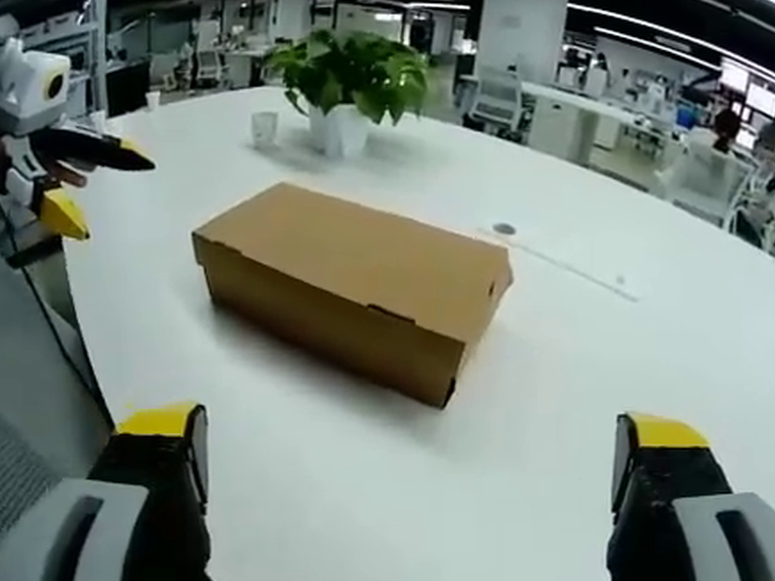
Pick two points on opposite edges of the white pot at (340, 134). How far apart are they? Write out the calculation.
Real span ≈ 13.5 cm
Opposite edges: (311, 131), (368, 131)
Apparent span = 368 − 311 = 57 px
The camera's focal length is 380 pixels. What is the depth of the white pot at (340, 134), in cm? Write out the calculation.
Distance = focal length × real span ÷ apparent span = 380 × 13.5 ÷ 57 = 90.0 cm
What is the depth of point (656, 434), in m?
0.079
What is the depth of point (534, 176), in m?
0.891
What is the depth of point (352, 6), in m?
5.338
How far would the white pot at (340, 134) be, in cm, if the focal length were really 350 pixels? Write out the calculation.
Distance = focal length × real span ÷ apparent span = 350 × 13.5 ÷ 57 = 82.9 cm
